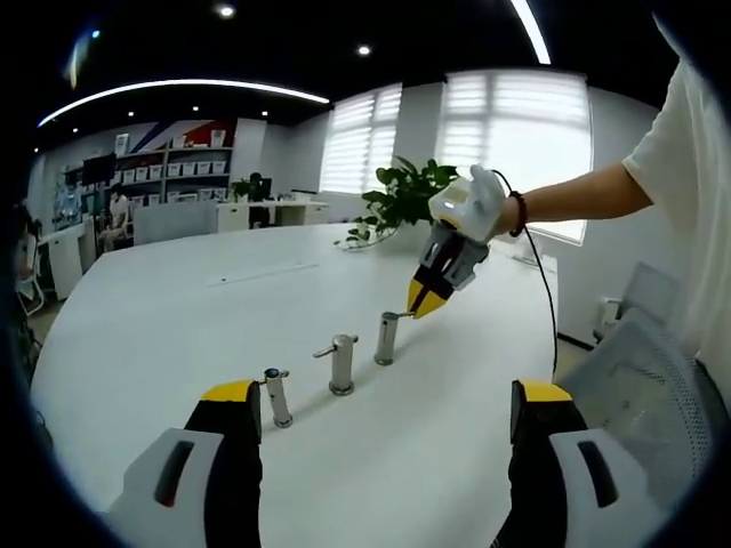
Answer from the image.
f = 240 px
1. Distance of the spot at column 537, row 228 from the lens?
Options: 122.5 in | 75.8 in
75.8 in
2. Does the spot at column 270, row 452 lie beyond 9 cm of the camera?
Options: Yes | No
Yes
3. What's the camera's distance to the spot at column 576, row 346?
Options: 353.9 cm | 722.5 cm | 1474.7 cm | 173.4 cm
173.4 cm
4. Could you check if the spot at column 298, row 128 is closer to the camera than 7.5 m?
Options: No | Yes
Yes
